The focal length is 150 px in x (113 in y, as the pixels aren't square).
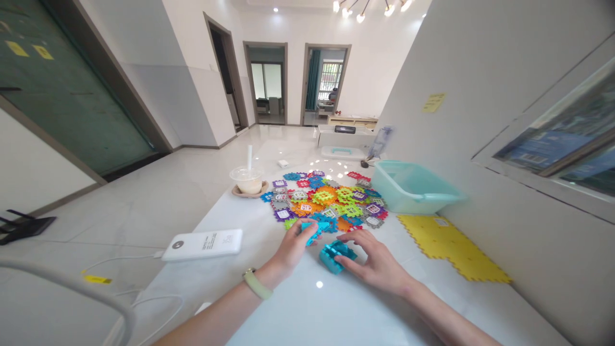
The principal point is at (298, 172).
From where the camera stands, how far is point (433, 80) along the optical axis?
54.1 cm

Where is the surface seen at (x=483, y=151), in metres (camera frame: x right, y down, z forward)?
(0.467, -0.069, 0.375)

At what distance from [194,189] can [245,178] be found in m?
1.634

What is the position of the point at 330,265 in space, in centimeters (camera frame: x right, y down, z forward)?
(6.2, 24.7, 29.9)

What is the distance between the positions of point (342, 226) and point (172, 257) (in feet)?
1.305

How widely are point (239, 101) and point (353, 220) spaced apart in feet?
13.091

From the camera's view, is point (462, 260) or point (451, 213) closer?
point (462, 260)

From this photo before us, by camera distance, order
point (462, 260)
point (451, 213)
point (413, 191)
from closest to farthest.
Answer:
point (462, 260), point (451, 213), point (413, 191)

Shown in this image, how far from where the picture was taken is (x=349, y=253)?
30.1cm

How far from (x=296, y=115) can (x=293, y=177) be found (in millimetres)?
3992

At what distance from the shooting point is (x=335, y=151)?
89.3 centimetres

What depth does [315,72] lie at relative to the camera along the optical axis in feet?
18.181

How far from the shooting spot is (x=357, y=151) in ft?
3.052

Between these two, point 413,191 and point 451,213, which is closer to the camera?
point 451,213

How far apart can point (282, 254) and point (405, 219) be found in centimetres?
39.2

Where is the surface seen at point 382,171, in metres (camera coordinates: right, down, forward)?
(0.274, -0.002, 0.489)

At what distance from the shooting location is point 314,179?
615 mm

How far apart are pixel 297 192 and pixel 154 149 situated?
3131mm

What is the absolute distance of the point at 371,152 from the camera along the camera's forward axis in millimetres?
874

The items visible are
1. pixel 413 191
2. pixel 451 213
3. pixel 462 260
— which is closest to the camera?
pixel 462 260

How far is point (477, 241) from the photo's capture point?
0.379 meters

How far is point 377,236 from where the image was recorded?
42.6 centimetres

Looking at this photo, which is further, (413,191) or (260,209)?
(413,191)
